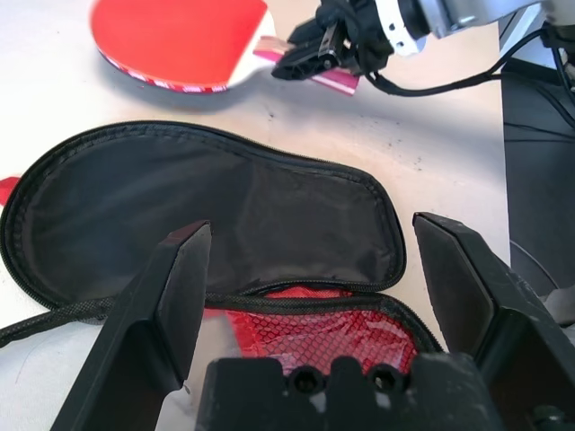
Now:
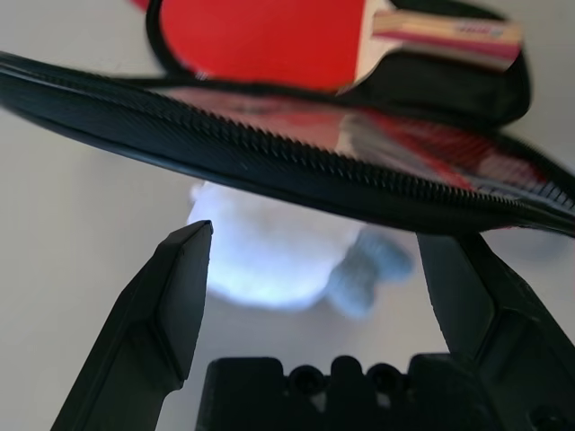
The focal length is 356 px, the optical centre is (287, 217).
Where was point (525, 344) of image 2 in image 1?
on the gripper
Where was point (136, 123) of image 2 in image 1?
moved
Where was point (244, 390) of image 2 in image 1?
on the gripper
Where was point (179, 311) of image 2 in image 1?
on the gripper
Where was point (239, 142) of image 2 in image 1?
moved
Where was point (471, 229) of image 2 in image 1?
on the gripper
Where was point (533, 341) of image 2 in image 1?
on the gripper
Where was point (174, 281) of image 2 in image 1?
on the gripper
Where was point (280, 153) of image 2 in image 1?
moved
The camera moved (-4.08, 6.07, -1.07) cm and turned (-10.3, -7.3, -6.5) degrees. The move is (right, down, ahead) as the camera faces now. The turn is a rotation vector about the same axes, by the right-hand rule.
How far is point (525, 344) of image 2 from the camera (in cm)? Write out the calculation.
Same point in image 1: it moves with the camera, so can't triangulate
Depth by eye ≈ 7.2 cm
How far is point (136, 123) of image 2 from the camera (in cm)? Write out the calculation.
Same point in image 1: it moved, so can't triangulate
Depth by eye ≈ 7.7 cm
